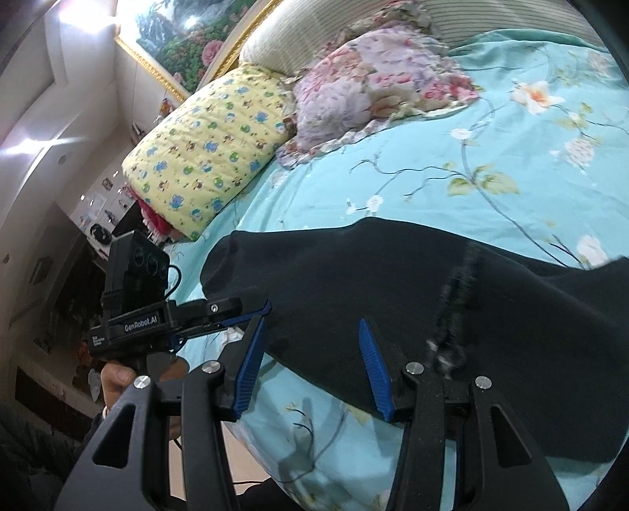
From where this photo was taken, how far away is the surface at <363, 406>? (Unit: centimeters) Estimated at 14.9 cm.
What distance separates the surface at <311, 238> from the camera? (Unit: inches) About 11.2 in from the camera.
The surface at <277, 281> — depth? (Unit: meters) Somewhere near 0.269 m.
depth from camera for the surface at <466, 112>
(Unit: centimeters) 26.2 cm.
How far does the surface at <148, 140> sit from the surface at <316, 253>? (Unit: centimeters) About 62.2 cm apart.
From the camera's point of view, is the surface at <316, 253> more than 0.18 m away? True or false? true
